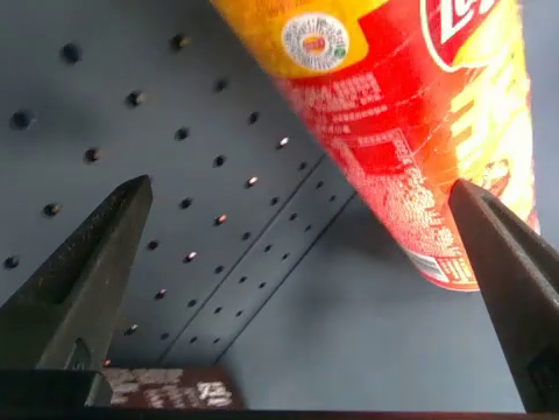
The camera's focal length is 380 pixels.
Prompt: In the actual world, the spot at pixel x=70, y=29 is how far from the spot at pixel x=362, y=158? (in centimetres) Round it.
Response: roughly 10 centimetres

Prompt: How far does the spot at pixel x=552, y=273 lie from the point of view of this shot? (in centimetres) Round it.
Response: About 9 centimetres.

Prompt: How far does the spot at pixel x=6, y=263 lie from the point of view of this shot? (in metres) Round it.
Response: Around 0.14 metres.

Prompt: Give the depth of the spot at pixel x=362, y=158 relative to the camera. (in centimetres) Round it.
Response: It's roughly 13 centimetres from the lens.

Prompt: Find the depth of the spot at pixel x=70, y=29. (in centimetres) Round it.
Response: Estimated at 11 centimetres.

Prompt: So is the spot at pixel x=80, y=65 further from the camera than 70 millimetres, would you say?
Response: yes

